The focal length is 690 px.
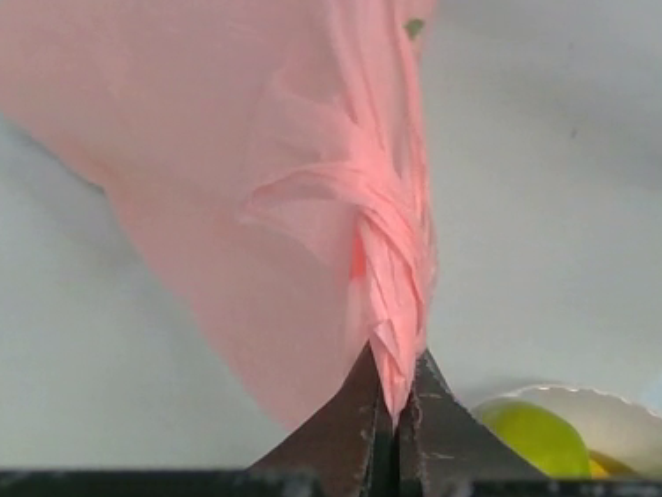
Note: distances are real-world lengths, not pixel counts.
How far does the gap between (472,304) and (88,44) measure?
27.9cm

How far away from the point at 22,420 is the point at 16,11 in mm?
251

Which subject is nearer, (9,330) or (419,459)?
(419,459)

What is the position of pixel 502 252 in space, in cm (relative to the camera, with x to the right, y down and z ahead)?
(10.4, 0.3, 40.8)

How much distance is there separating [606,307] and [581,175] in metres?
0.084

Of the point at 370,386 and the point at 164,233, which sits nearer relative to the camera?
the point at 370,386

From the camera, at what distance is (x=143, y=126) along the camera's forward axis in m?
0.425

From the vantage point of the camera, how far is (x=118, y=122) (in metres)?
0.428

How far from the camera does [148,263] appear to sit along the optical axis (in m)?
0.419

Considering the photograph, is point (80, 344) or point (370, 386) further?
point (80, 344)

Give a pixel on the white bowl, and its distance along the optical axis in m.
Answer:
(636, 423), 0.345 m

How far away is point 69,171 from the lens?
1.442 feet

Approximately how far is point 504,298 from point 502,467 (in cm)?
33.3

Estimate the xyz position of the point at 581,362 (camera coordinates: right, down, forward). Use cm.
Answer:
(14.7, 6.7, 38.8)

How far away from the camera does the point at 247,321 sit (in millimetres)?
400

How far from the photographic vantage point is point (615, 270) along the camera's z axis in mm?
401

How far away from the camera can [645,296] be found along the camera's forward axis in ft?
1.298

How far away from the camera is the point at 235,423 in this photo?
0.393 meters
